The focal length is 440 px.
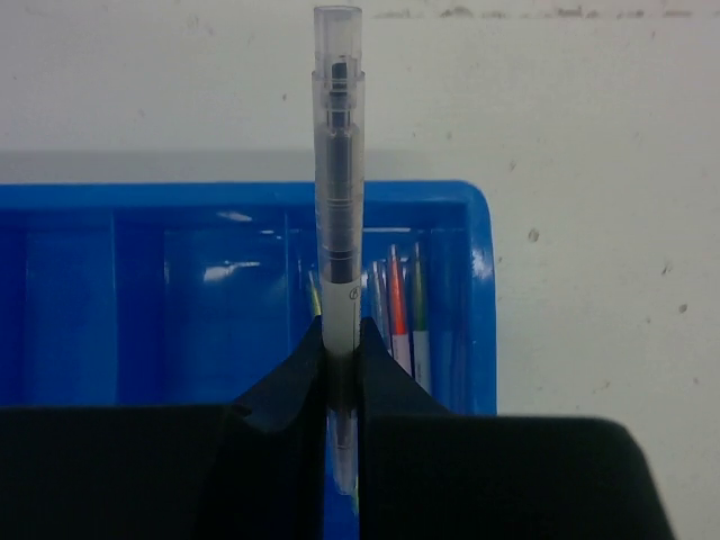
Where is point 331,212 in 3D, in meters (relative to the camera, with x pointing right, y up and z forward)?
(-0.008, 0.013, 0.093)

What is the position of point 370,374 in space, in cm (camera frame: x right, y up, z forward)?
(0.1, -2.1, 9.1)

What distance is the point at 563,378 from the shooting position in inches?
10.83

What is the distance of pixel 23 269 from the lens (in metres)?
0.251

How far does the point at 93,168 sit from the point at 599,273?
322mm

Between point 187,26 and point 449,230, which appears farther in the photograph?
point 187,26

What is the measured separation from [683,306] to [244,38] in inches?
12.89

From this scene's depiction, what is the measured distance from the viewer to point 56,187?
7.20 inches

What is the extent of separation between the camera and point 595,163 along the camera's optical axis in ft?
0.916

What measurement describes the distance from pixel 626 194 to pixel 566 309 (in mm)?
84

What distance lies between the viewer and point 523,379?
274 mm

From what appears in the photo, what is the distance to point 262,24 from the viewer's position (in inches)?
10.75

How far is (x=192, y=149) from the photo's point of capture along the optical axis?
0.269m

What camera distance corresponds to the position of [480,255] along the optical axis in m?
0.191

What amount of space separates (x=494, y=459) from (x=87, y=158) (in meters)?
0.307

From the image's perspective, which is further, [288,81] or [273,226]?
[288,81]

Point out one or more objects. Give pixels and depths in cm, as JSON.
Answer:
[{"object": "pen", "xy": [338, 191], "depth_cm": 8.9}]
